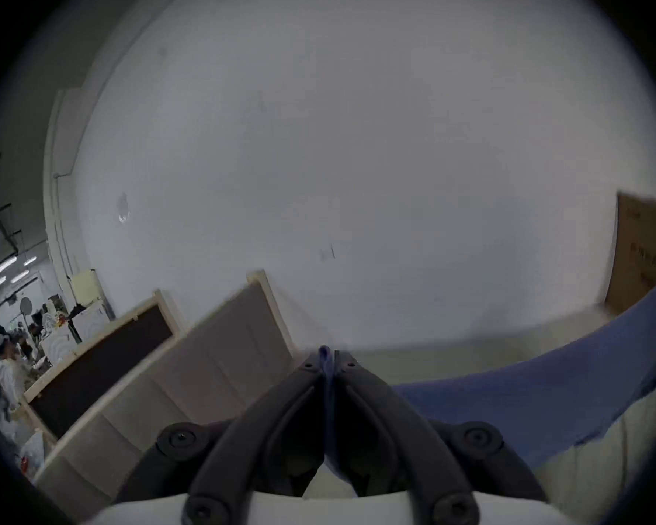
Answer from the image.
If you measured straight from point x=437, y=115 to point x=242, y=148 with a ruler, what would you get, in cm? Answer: 60.6
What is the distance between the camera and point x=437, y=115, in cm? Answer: 42.1
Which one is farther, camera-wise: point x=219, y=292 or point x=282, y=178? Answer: point x=219, y=292
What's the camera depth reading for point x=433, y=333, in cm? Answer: 64.5
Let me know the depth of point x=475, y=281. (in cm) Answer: 54.5
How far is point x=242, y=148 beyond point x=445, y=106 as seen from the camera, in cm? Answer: 20.2
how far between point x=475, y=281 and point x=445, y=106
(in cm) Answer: 52.0
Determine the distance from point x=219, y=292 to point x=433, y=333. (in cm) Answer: 89.2
